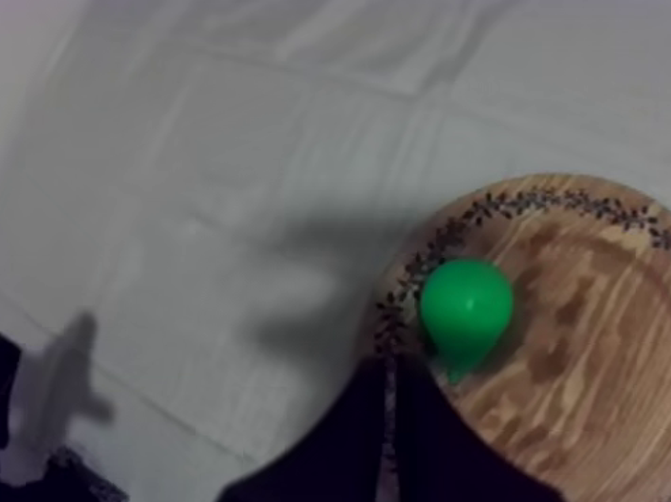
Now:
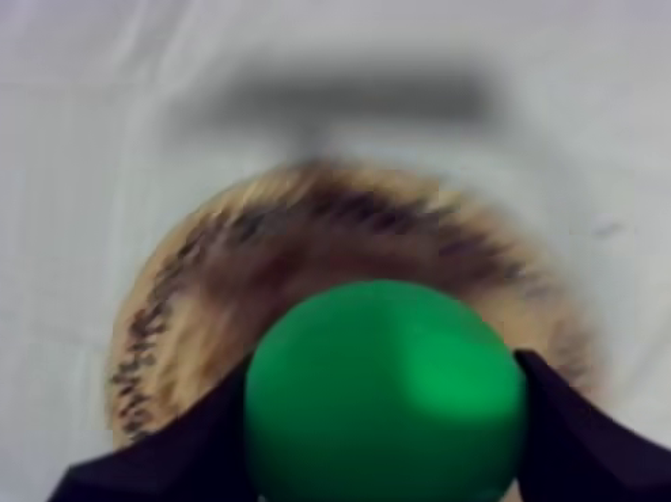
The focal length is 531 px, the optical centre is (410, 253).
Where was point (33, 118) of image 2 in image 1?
[328, 96]
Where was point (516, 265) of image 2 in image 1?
out of view
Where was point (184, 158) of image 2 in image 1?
[469, 151]
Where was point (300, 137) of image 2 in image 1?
[559, 154]
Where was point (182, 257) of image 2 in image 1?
[461, 221]
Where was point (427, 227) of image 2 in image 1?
[641, 227]
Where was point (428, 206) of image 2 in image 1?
[643, 214]
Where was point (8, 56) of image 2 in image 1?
[306, 44]
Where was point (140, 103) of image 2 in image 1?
[435, 106]
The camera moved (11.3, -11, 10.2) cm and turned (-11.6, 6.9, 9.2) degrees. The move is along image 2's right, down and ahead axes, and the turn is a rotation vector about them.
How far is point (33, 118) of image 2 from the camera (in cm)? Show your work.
Match in image 1: (328, 96)
Lens distortion: too large to triangulate
Depth ≈ 29.0 cm
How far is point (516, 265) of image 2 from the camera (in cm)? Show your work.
Match in image 1: out of view, so can't triangulate
Depth ≈ 28.6 cm
